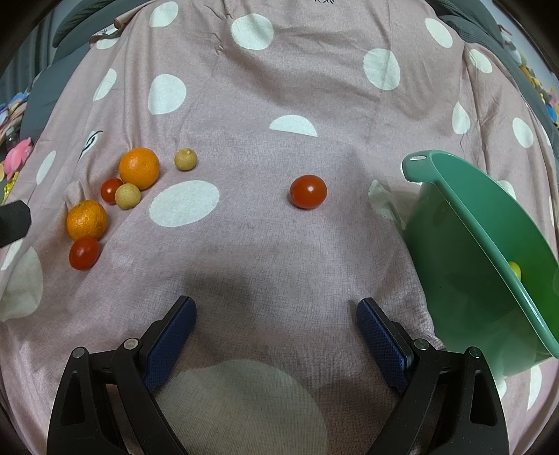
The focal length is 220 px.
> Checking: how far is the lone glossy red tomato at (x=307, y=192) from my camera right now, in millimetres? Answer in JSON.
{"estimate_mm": 170}
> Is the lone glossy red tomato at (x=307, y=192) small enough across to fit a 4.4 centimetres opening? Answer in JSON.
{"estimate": true}
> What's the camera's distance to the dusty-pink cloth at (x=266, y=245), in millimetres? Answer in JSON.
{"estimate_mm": 153}
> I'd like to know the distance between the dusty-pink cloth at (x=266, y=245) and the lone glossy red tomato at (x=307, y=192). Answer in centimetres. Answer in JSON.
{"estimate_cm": 5.6}
